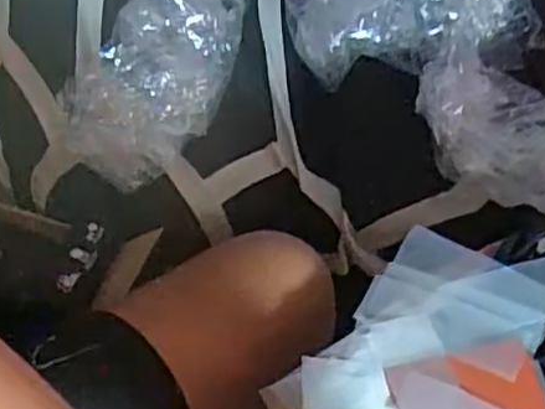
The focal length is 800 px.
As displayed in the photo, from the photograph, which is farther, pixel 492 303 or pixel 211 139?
pixel 211 139

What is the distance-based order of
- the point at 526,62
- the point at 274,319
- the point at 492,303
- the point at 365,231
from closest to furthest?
1. the point at 492,303
2. the point at 274,319
3. the point at 365,231
4. the point at 526,62

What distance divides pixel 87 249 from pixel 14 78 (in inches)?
11.70

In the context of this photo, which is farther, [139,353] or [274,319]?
[274,319]

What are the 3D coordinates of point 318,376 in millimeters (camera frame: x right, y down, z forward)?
(28, 105, 495)

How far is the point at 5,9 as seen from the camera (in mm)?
1014

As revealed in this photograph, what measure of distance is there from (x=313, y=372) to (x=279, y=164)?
1.647 ft

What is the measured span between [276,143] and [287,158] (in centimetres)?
2.5

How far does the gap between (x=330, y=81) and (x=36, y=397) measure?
0.759m

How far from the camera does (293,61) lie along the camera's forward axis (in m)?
1.031

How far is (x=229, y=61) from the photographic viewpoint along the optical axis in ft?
3.340

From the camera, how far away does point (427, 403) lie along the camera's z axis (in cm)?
47.8

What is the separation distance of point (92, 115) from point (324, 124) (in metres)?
0.289

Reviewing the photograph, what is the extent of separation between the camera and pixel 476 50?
1.027m

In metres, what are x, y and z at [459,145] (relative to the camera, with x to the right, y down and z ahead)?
(0.209, -0.067, 0.919)

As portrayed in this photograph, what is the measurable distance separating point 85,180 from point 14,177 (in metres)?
0.142

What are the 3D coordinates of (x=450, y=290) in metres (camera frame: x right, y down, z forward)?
(0.113, 0.055, 0.524)

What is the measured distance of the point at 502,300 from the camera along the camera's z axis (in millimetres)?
514

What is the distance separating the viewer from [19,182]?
41.31 inches

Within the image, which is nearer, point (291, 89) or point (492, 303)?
point (492, 303)

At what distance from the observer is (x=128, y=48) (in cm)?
95.2

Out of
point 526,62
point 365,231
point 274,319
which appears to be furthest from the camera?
point 526,62

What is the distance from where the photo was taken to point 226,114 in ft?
3.283
